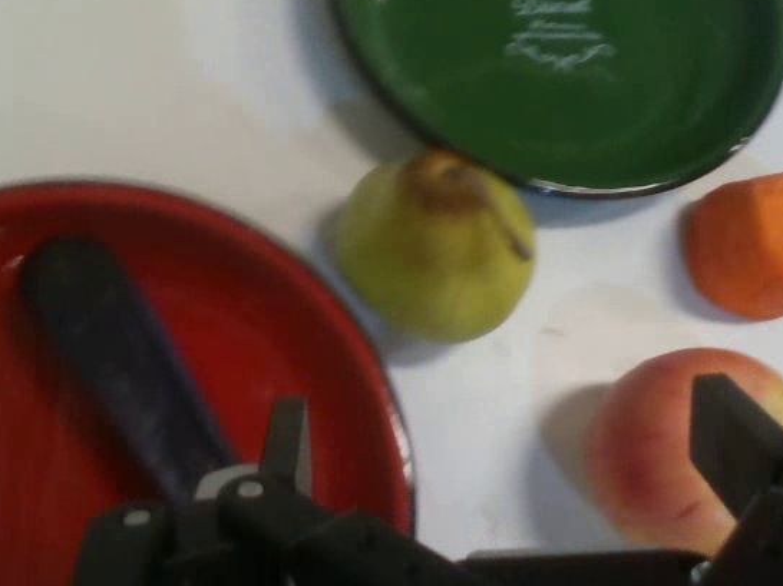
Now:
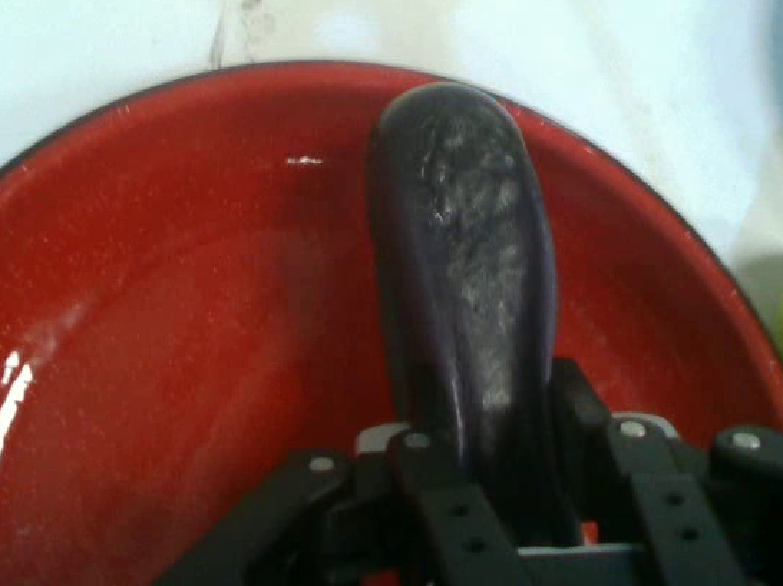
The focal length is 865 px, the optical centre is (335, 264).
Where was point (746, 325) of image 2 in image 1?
[302, 280]
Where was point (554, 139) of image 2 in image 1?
[137, 197]
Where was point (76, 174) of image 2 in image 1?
out of view
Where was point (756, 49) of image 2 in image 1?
[295, 51]
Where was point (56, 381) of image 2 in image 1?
out of view
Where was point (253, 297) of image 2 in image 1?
out of view
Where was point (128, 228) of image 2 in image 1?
out of view
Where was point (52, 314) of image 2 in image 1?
out of view
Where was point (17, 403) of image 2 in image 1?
out of view
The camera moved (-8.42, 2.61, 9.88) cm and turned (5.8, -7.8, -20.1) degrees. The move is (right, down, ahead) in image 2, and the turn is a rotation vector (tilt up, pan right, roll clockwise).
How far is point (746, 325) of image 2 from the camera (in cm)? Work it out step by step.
In image 1: (302, 280)
Lens distortion: small
Corrected for the turn = (302, 280) rotated by (-5.8, 7.8, 20.1) degrees = (399, 375)
Disparity in x = 399 − 746 = -347 px
Pixels from centre = 399 − 335 = 64 px
Depth = (focal length × move right − pixels from centre × move ahead) ÷ disparity = (865 × (-8.42) − 64 × 9.88) ÷ (-347) = (-7283.3 − 632.32) ÷ (-347) = -7915.62 ÷ (-347) = 22.8 cm
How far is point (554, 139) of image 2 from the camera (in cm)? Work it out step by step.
In image 1: (137, 197)
Lens distortion: small
Corrected for the turn = (137, 197) rotated by (-5.8, 7.8, 20.1) degrees = (275, 241)
Disparity in x = 275 − 554 = -279 px
Pixels from centre = 275 − 335 = -60 px
Depth = (focal length × move right − pixels from centre × move ahead) ÷ disparity = (865 × (-8.42) − (-60) × 9.88) ÷ (-279) = (-7283.3 − (-592.8)) ÷ (-279) = -6690.5 ÷ (-279) = 24.0 cm
